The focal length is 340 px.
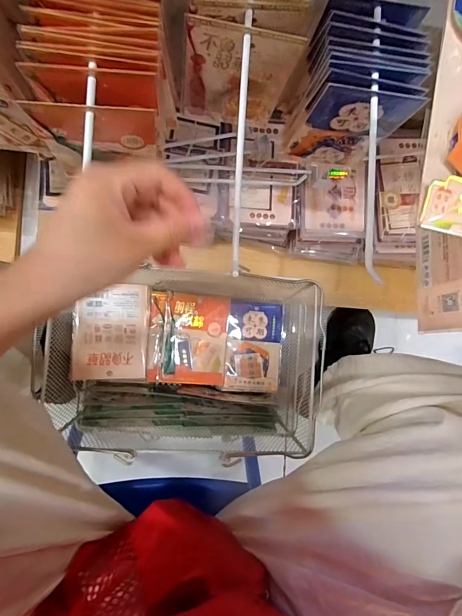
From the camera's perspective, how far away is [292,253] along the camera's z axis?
60.7 cm

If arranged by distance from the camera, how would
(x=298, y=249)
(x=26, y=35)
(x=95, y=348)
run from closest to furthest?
(x=26, y=35)
(x=95, y=348)
(x=298, y=249)

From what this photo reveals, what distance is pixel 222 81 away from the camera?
13.11 inches

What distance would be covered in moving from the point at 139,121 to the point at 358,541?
41.9cm

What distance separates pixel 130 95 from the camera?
11.26 inches

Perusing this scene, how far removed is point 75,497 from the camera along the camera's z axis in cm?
33.6

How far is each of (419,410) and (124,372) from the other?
0.375m

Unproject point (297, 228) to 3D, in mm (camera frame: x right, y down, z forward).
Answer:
(108, -129, 550)

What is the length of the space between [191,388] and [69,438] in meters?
0.274

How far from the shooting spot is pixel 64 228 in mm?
196

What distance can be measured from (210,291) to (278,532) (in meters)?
0.326

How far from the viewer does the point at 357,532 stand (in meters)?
0.304

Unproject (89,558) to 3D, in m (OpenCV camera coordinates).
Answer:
(-0.139, 0.246, 0.334)

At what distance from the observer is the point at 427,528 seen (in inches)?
10.72

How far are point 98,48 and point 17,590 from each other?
447 millimetres

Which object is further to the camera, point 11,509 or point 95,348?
point 95,348

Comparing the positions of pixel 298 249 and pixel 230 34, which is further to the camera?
pixel 298 249

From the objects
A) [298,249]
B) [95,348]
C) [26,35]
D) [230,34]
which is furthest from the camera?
[298,249]

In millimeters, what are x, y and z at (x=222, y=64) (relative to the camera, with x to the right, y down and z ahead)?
(-8, -224, 313)

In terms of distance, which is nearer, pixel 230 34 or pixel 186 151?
pixel 230 34

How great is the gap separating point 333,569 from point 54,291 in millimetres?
332

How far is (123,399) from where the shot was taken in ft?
1.690

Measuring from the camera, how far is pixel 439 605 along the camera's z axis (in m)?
0.268
